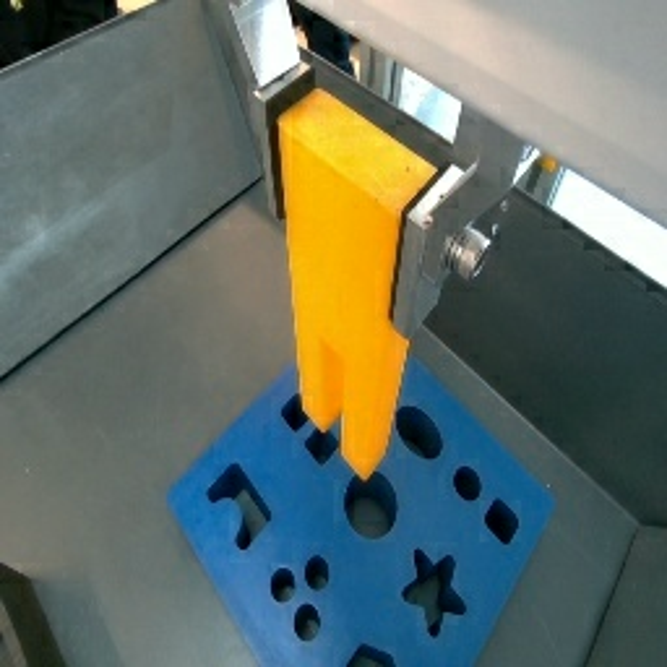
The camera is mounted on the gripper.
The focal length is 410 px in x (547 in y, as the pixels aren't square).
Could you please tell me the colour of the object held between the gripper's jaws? The object held between the jaws is yellow-orange.
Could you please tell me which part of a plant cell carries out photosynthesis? The chloroplast
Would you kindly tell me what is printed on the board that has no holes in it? The board actually has many holes in it.
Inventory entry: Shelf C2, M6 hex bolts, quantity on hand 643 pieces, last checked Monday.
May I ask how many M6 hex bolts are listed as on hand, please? 643 pieces
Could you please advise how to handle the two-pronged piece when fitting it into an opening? Keep it firmly gripped and upright, align its two pointed prongs with a matching pair of openings, and lower it slowly.
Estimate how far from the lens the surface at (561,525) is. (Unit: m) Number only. 0.371
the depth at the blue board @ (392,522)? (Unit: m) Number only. 0.341
